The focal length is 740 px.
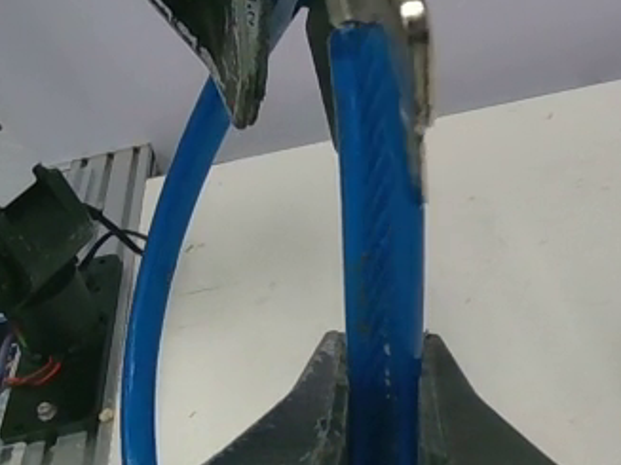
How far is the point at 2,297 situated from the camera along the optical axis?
21.44 inches

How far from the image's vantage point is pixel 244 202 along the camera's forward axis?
28.86 inches

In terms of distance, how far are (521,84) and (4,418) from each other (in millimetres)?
648

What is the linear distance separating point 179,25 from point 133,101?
2.221 feet

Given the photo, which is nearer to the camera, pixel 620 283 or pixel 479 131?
pixel 620 283

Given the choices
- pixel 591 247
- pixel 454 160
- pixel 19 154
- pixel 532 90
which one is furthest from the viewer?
pixel 532 90

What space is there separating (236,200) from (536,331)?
337 mm

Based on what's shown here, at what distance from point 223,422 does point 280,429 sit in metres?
0.44

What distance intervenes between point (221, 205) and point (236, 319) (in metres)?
0.17

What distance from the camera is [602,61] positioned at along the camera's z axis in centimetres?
86.0

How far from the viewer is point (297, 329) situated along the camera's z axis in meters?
0.57

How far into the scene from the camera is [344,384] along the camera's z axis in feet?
0.37

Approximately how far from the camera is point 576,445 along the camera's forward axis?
438 mm

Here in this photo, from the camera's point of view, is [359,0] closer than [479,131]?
Yes

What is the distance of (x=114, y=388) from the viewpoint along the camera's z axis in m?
0.57

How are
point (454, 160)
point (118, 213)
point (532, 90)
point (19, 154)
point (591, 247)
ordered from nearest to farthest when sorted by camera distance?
point (19, 154)
point (591, 247)
point (454, 160)
point (118, 213)
point (532, 90)

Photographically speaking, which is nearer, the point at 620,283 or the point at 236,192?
the point at 620,283

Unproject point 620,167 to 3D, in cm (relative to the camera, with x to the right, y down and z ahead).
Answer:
(28.6, -6.0, 65.7)

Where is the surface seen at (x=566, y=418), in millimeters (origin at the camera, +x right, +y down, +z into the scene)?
(164, 119, 454)

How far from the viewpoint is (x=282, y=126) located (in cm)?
87.2

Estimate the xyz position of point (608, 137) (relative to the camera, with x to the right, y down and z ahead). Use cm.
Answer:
(29.3, -9.4, 70.1)

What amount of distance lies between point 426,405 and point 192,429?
439 millimetres

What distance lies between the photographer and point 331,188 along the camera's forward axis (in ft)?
2.37
